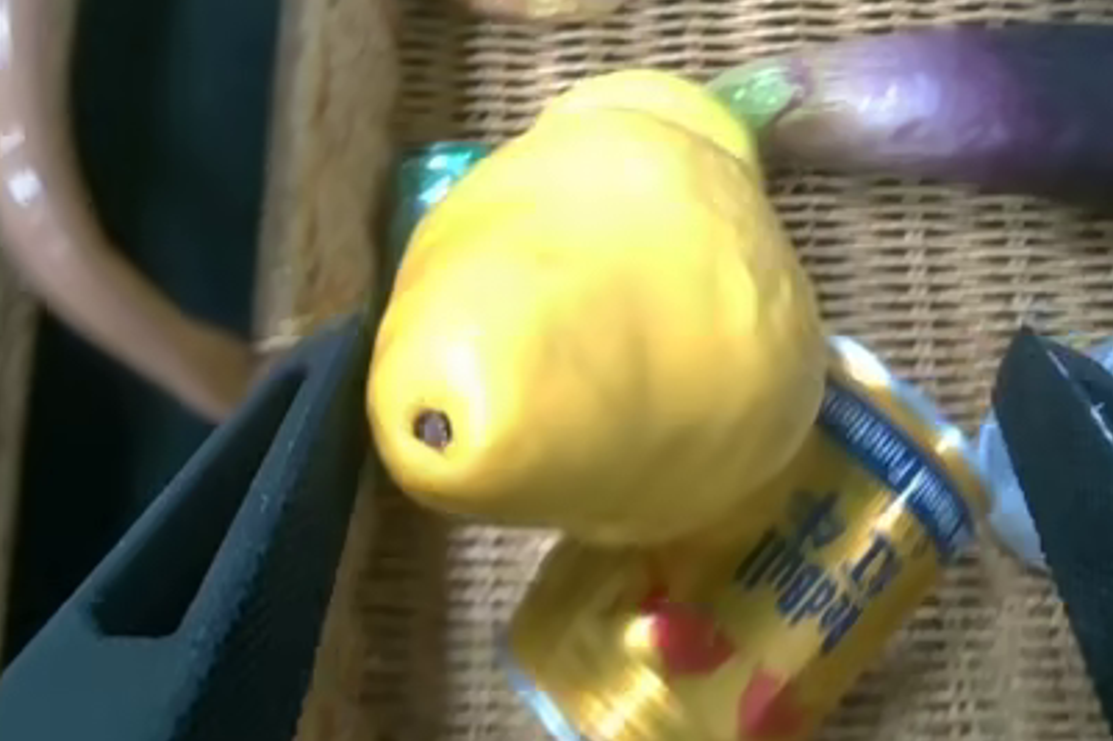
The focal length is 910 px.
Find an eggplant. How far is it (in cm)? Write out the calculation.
Location: (1042, 117)
Edges: (1009, 193), (1036, 24)
Span in the image = sqrt((1036 - 1009)^2 + (193 - 24)^2) = 171 px
True span ≈ 4.1 cm
Depth = focal length * true span / span in the image = 910 * 4.1 / 171 = 21.8 cm
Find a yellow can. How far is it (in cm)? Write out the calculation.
Location: (750, 617)
Edges: (557, 740), (959, 448)
Span in the image = sqrt((959 - 557)^2 + (740 - 448)^2) = 497 px
True span ≈ 9.1 cm
Depth = focal length * true span / span in the image = 910 * 9.1 / 497 = 16.7 cm
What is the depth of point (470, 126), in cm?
26.1
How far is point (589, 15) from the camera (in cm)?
25.7
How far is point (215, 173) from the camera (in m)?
0.262
